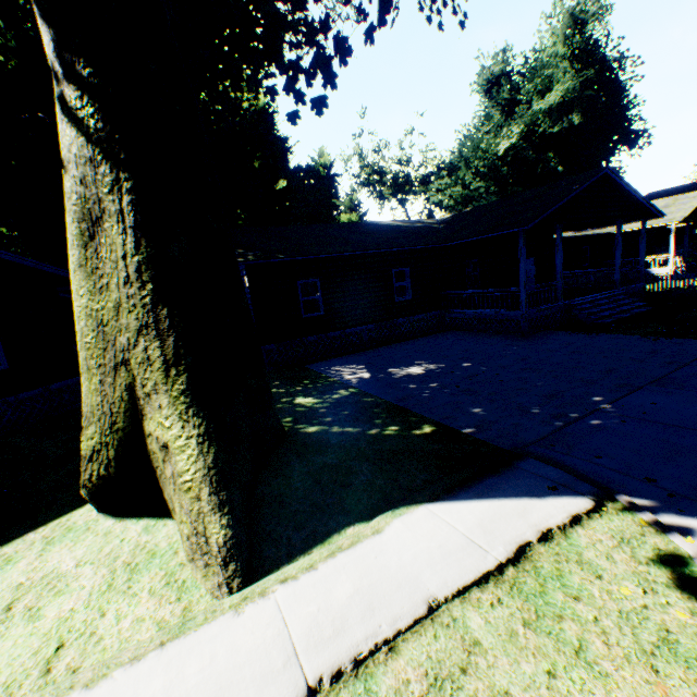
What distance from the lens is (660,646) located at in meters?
2.79

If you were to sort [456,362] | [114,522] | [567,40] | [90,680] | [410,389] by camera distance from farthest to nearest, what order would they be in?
[567,40] → [456,362] → [410,389] → [114,522] → [90,680]

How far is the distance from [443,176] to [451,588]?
56.1 m

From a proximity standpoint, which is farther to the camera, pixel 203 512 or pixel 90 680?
pixel 203 512

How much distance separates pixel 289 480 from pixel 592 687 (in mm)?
4524

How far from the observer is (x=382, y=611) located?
3387mm

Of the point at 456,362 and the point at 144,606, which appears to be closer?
the point at 144,606

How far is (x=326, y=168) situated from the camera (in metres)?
58.7

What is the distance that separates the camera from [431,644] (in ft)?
9.93

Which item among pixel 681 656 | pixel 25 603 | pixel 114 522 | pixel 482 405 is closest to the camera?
pixel 681 656

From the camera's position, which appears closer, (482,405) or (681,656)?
(681,656)

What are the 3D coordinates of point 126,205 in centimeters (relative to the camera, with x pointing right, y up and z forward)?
(-314, 203, 493)

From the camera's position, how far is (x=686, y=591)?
10.5 ft

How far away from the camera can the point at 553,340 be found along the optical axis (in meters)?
13.6

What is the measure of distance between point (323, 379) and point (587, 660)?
10.0 metres

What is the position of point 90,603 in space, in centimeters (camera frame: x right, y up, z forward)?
(-299, -297, 405)

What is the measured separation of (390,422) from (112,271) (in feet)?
19.6

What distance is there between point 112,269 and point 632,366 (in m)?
12.2

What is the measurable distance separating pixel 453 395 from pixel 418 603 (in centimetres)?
616

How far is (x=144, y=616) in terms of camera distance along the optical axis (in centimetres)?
378

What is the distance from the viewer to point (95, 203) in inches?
203

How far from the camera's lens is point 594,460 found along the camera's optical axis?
5.43 metres

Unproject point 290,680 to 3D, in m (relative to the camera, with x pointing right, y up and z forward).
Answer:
(-0.48, -2.76, 2.90)
